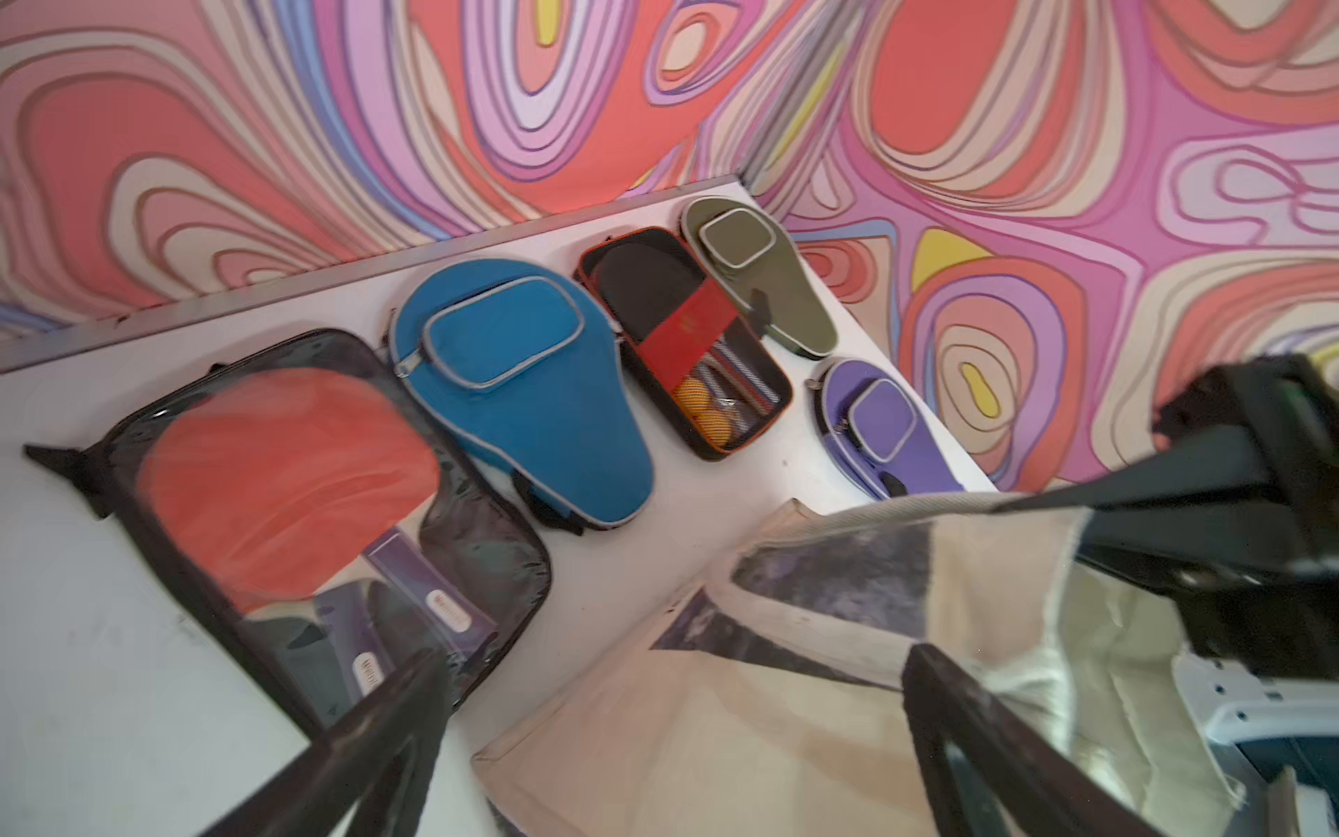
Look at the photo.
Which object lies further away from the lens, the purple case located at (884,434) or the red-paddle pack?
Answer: purple case
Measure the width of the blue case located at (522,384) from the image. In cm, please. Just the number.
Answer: 18.9
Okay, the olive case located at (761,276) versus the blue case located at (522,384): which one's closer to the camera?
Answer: blue case
